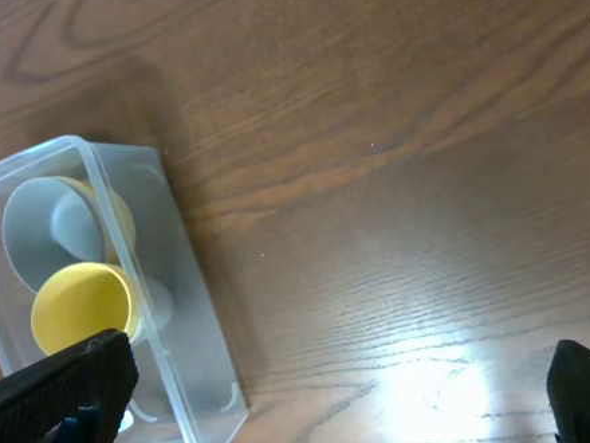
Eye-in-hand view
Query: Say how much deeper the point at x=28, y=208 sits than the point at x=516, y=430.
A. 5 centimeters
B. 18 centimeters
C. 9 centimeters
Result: C.
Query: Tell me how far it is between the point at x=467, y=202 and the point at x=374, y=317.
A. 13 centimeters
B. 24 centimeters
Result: A.
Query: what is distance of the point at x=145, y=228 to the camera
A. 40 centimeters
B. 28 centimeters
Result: A.
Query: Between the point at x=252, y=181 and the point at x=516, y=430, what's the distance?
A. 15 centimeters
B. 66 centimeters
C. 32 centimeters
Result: C.
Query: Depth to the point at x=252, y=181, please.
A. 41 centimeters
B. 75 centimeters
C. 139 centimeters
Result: A.
